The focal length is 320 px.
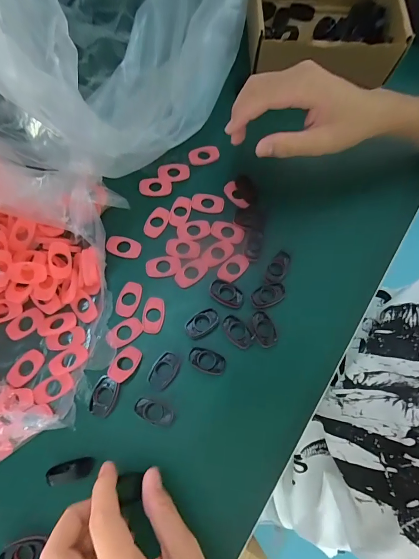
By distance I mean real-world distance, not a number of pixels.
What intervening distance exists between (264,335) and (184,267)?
3.86 inches

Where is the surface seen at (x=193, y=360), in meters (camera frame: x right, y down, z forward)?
(-0.014, 0.070, 0.272)

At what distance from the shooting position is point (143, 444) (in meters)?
0.257

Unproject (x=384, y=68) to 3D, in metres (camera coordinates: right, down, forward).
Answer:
(0.204, -0.245, 0.397)

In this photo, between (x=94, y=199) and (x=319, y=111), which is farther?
(x=94, y=199)

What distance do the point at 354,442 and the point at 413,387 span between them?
0.086 meters

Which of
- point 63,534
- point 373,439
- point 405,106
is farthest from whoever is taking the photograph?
point 373,439

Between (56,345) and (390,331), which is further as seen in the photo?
(390,331)

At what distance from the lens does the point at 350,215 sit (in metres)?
0.367

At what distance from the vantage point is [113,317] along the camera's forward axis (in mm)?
287

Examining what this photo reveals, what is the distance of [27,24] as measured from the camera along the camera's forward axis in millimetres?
233

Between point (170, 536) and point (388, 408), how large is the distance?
0.900ft

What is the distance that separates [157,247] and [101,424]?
16.4cm

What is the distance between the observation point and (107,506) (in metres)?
0.182

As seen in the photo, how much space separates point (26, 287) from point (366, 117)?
0.325 m

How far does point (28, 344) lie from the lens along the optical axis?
27.7 centimetres

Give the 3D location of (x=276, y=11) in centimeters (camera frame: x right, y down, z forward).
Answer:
(8.6, -34.5, 44.3)

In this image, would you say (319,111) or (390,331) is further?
(390,331)

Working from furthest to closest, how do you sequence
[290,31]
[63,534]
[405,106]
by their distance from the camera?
[290,31], [405,106], [63,534]

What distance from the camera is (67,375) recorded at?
26.7 centimetres

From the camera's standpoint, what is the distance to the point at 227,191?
345 mm

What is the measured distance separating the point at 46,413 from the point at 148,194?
22.4cm

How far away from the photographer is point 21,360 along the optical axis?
27.2cm
